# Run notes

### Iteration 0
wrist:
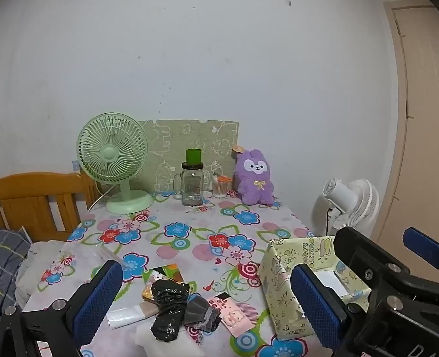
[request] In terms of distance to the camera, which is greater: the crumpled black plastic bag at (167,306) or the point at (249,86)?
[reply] The point at (249,86)

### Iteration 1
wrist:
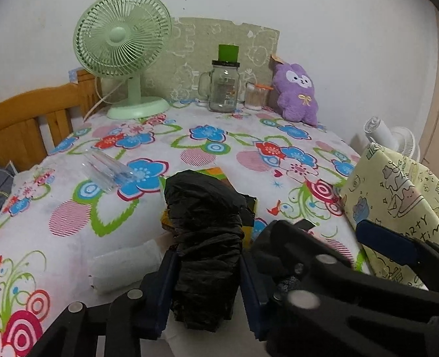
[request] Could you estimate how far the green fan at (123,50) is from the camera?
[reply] About 31.6 centimeters
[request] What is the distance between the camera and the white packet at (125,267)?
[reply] About 12.7 centimeters
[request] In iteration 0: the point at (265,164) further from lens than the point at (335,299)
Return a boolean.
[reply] True
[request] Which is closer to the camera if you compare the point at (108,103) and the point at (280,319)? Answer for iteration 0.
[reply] The point at (280,319)

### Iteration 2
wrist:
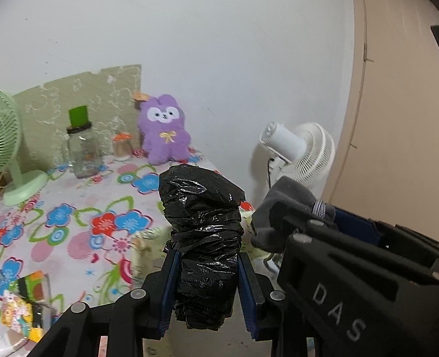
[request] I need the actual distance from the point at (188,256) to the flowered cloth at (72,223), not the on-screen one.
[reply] About 32.7 centimeters
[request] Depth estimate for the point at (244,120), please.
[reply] About 76.6 centimeters
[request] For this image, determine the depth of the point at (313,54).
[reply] About 74.2 centimeters

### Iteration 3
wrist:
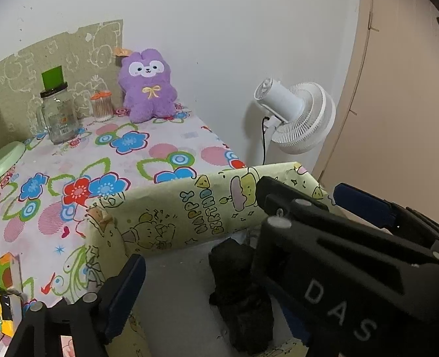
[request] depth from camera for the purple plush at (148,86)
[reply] About 42.7 centimeters
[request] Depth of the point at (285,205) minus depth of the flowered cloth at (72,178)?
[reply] About -19.7 centimeters
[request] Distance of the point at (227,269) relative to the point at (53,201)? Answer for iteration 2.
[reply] About 46.6 centimeters

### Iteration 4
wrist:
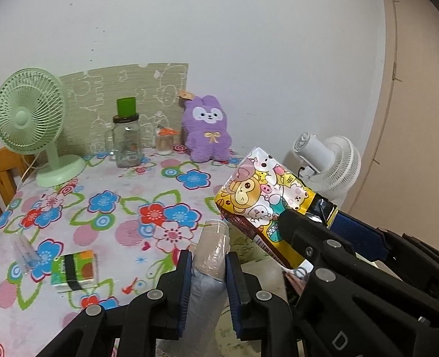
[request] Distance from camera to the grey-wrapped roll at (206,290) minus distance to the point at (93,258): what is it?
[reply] About -14.3 centimeters
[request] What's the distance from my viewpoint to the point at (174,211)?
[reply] About 37.4 centimeters
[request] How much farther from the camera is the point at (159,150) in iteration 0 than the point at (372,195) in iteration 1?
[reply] 56.7 centimeters
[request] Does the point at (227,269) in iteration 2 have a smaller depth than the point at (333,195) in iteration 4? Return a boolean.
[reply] True
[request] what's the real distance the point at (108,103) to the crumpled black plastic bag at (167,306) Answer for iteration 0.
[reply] About 71.1 centimeters
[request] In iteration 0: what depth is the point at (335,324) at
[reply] About 5.0 centimeters
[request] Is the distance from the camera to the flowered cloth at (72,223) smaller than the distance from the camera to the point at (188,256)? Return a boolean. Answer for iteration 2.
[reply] False
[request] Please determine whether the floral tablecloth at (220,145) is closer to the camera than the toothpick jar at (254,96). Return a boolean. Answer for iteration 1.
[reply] True
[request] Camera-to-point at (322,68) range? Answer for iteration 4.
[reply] About 69.7 centimeters
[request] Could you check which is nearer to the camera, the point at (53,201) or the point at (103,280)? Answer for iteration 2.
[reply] The point at (103,280)
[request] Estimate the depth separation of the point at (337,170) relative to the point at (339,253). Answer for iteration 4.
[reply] About 58.7 centimeters
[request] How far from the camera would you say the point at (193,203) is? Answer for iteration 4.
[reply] About 40.6 centimeters
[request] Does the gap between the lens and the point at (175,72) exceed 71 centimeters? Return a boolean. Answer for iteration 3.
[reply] False
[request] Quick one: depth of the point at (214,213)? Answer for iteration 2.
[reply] About 12.4 centimeters
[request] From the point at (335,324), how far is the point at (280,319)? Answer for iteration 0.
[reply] About 24.0 centimeters
